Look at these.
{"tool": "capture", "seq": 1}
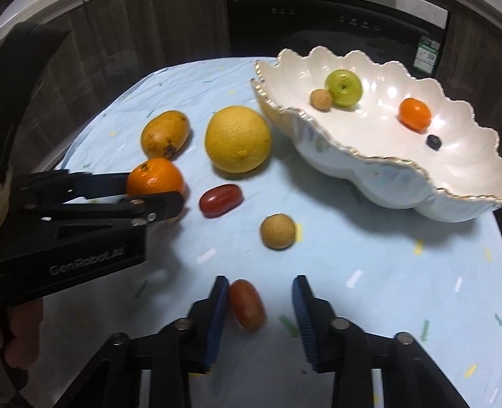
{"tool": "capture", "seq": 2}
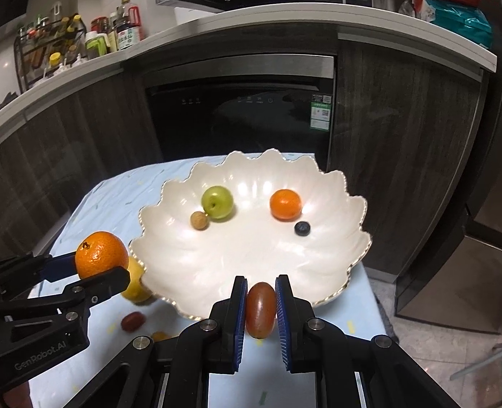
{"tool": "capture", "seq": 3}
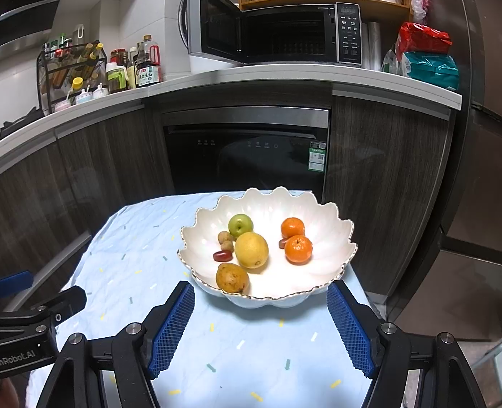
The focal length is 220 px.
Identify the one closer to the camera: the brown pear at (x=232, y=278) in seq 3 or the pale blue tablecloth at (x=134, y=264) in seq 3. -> The brown pear.
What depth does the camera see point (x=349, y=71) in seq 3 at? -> 0.407 m.
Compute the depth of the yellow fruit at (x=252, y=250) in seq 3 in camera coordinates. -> 0.332 m.
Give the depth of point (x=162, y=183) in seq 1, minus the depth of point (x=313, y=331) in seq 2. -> 0.080 m.
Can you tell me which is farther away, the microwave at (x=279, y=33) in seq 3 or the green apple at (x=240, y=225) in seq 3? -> The microwave.
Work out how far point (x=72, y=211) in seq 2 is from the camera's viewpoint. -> 0.527 m.
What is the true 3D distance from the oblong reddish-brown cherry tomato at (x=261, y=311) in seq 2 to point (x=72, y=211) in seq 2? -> 0.705 m.
